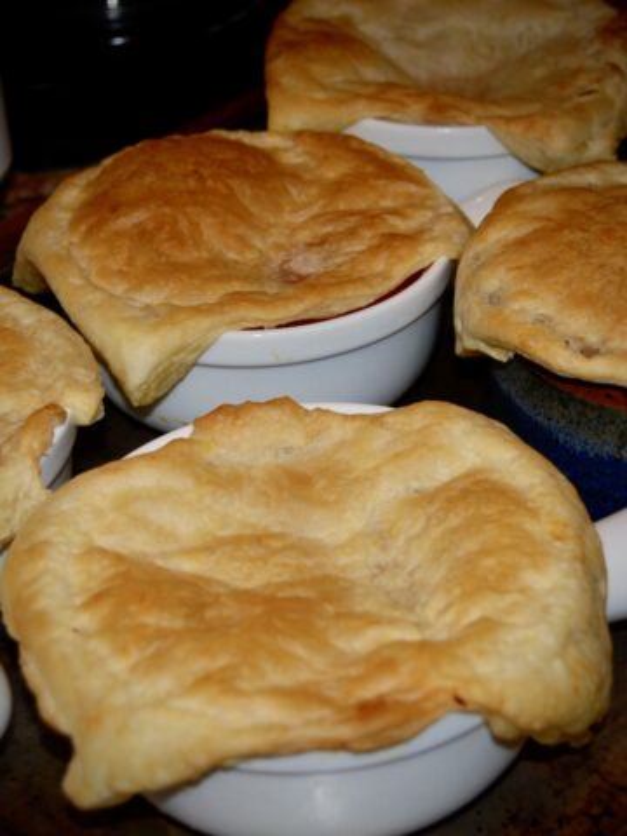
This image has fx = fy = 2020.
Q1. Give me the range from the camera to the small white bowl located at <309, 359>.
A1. Its depth is about 648 mm.

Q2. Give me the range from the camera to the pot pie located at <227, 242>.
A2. Its depth is about 667 mm.

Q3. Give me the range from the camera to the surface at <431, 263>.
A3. Its depth is about 665 mm.

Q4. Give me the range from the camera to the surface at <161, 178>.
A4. Its depth is about 685 mm.

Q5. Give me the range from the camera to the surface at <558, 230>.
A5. Its depth is about 644 mm.

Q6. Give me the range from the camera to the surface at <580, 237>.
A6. Its depth is about 640 mm.

